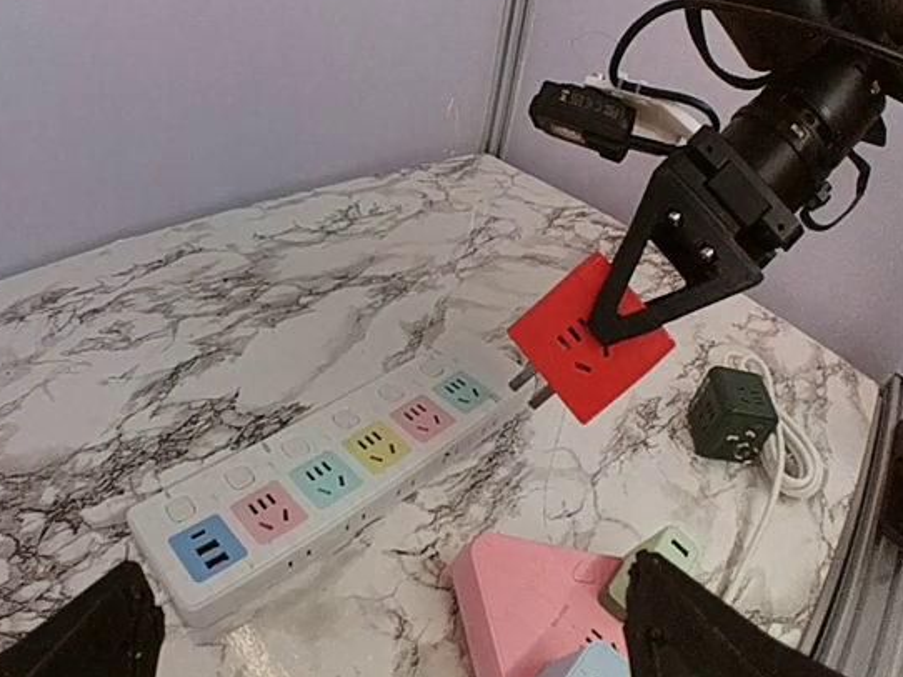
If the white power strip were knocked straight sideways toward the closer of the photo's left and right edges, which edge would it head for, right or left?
left
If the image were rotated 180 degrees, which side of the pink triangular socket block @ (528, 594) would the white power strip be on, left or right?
right
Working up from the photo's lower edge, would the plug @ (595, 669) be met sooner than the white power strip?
yes
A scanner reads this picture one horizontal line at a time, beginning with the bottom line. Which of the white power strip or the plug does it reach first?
the plug
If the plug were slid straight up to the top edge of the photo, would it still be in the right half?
yes
